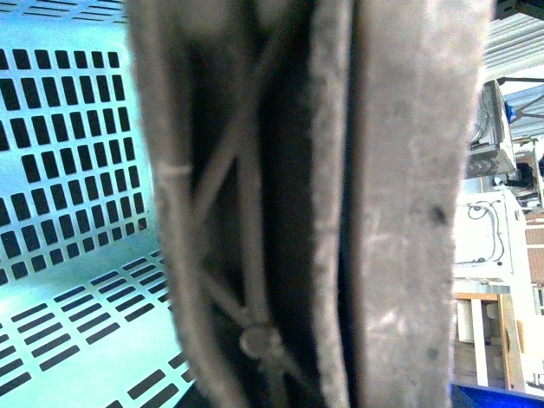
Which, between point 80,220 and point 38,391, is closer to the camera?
point 38,391

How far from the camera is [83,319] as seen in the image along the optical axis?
256 mm

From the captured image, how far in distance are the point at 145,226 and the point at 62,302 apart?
3.77 inches

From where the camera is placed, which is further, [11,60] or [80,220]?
[80,220]

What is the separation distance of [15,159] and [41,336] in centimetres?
12.6

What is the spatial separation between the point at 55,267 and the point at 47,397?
0.362ft

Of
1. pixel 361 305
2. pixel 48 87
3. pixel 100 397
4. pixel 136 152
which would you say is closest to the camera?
pixel 361 305

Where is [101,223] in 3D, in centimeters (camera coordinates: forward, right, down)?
(29.9, -14.8, 1.7)

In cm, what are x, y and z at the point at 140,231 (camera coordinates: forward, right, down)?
(33.1, -12.6, 2.7)

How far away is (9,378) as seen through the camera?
0.210 m

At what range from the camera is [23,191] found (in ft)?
0.821

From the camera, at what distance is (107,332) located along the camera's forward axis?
0.243m

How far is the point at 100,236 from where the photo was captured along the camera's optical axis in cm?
30.1

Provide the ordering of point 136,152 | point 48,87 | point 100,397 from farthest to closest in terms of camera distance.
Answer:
1. point 136,152
2. point 48,87
3. point 100,397

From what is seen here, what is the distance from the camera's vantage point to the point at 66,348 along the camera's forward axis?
0.230m

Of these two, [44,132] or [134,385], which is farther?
[44,132]

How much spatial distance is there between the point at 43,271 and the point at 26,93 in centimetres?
13.3

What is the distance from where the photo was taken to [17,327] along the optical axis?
0.811ft

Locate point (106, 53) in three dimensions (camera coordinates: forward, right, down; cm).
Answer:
(26.9, -12.9, -11.8)

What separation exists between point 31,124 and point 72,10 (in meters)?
0.084

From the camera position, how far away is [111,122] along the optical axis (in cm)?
28.8

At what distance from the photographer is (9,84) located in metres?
0.230

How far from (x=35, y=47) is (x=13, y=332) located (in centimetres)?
19.9
